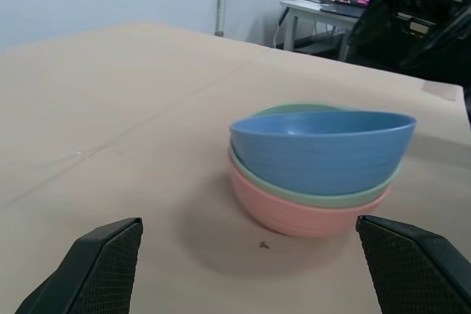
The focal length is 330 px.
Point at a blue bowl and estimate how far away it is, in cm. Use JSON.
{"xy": [332, 151], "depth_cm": 20.5}
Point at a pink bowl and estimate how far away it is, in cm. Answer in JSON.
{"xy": [291, 218], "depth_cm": 24.4}
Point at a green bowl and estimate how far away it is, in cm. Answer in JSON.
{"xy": [360, 198], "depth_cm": 22.9}
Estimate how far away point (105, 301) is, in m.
0.07
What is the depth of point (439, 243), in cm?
7.3
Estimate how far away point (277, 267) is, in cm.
24.7
